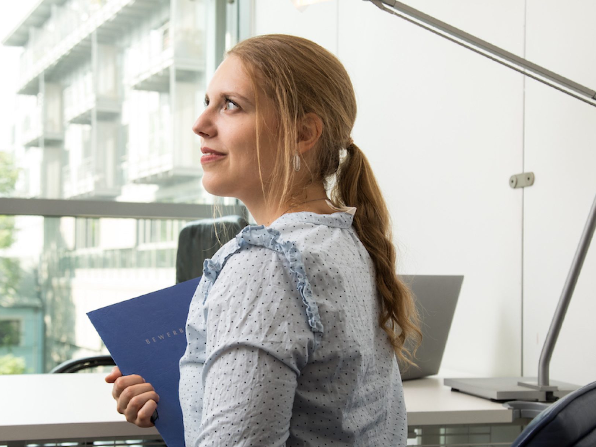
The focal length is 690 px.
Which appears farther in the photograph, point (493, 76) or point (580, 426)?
point (493, 76)

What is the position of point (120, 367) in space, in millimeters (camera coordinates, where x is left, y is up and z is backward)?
(260, -211, -990)

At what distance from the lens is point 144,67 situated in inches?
141

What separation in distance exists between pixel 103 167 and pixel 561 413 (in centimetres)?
307

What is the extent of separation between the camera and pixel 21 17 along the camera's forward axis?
333 cm

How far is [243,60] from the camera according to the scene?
0.86 metres

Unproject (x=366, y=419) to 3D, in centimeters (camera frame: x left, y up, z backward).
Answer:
(-7, -21, -75)

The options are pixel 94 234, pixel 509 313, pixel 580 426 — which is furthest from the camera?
pixel 94 234

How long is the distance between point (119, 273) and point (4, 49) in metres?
1.25

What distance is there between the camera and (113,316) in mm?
982

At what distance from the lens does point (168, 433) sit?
0.93 meters

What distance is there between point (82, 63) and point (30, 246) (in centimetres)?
99

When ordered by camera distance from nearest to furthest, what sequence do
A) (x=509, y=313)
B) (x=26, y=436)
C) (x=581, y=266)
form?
(x=26, y=436) → (x=581, y=266) → (x=509, y=313)

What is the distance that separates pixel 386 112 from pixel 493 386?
1.27 meters

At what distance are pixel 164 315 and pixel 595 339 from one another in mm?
1125

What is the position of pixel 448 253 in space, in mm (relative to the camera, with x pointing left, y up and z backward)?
(-480, -97, -2243)

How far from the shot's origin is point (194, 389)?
0.72 m

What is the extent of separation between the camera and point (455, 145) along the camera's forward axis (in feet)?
7.21

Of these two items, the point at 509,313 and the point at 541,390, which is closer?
the point at 541,390

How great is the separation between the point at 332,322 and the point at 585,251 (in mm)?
1029

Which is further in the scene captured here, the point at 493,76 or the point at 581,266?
the point at 493,76

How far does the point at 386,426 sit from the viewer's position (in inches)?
32.1

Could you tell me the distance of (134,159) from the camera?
11.5 feet
